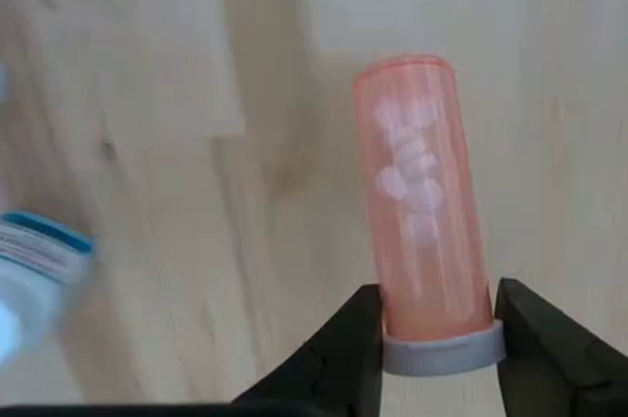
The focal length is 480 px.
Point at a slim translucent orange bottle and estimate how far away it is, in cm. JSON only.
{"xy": [442, 329], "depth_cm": 10.2}
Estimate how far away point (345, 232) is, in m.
0.312
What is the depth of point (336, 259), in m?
0.317
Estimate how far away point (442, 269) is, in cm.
10.7
